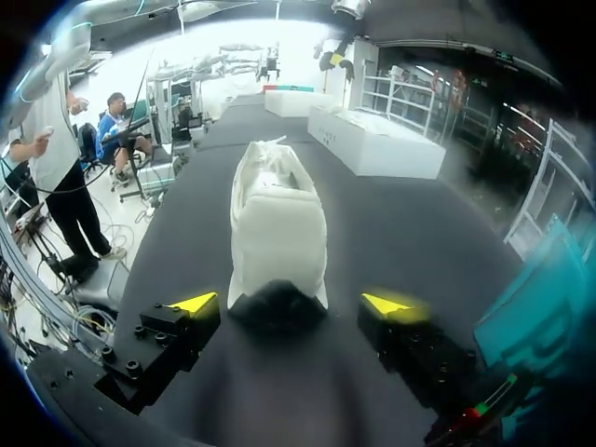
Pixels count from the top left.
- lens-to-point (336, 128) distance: 0.446 metres
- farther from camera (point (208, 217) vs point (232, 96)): point (232, 96)
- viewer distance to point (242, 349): 0.137 metres
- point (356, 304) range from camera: 0.175 metres
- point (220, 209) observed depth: 0.283 metres
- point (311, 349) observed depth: 0.141 metres
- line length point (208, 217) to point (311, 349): 0.220 metres
